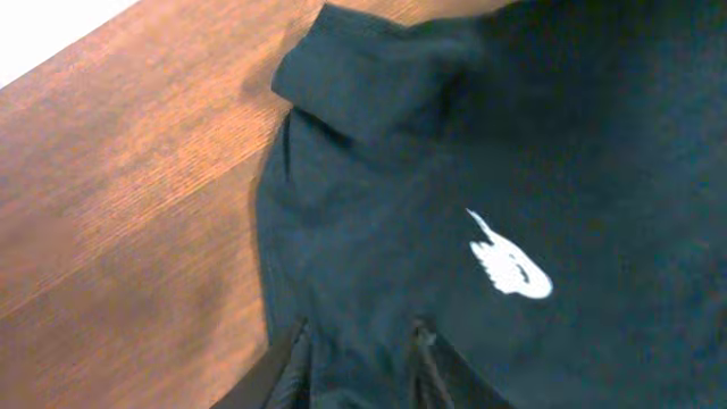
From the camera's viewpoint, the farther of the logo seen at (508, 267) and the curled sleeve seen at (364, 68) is the curled sleeve.
